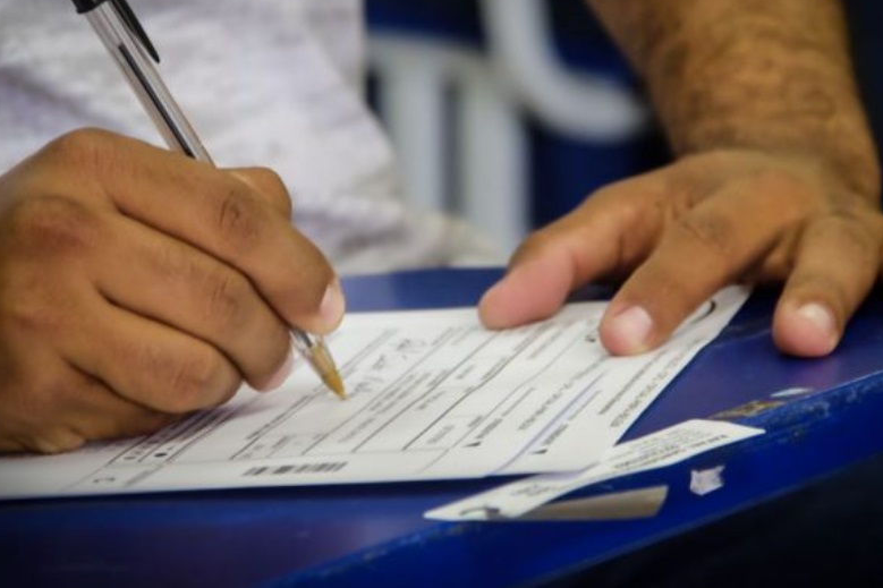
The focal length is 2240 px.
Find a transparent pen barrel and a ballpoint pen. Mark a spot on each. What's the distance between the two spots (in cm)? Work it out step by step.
Transparent pen barrel: at (146, 82), depth: about 60.6 cm
Ballpoint pen: at (138, 65), depth: about 60.6 cm
Offset across the image: about 0.5 cm
Depth offset = 60.6 - 60.6 = 0.0 cm
Straight-line distance = sqrt(offset across the image^2 + depth offset^2) = sqrt(0.5^2 + 0.0^2) = 0.5 cm
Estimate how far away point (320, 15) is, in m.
0.850
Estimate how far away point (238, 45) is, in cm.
81.9
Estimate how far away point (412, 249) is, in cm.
86.0
